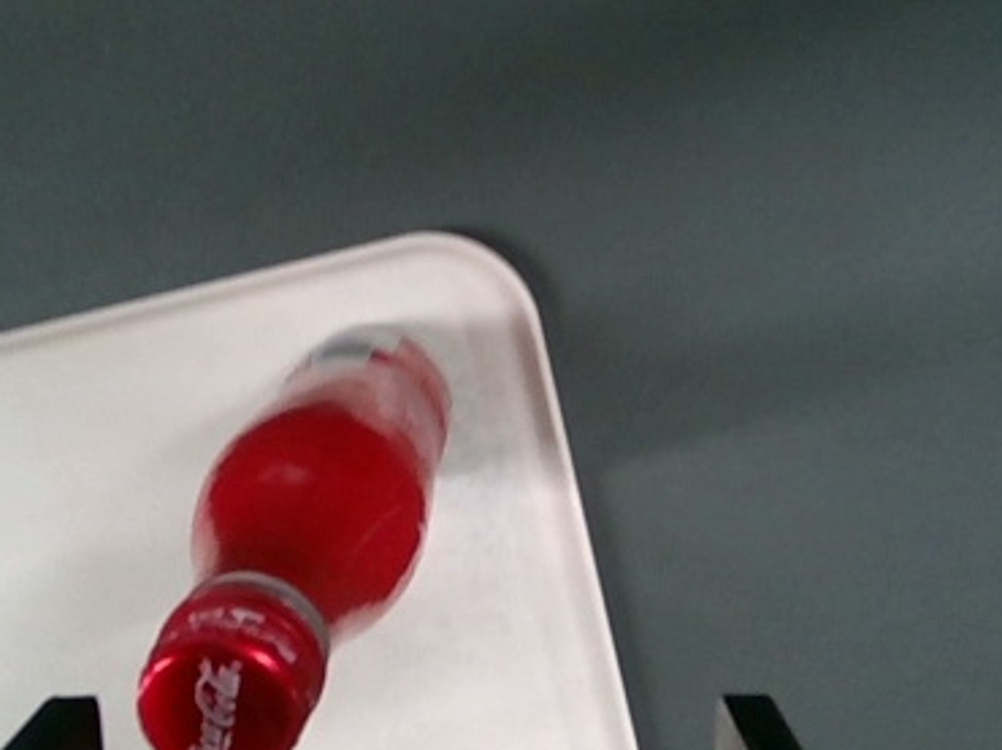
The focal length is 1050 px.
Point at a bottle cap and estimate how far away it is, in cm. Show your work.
Location: (231, 680)
Endpoints: (157, 639), (307, 714)
Apparent size = sqrt((307 - 157)^2 + (714 - 639)^2) = 168 px
True size ≈ 2.8 cm
Distance = focal length * true size / apparent size = 1050 * 2.8 / 168 = 17.5 cm
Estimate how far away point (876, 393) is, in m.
0.334
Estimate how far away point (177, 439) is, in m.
0.338
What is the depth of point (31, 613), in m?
0.351
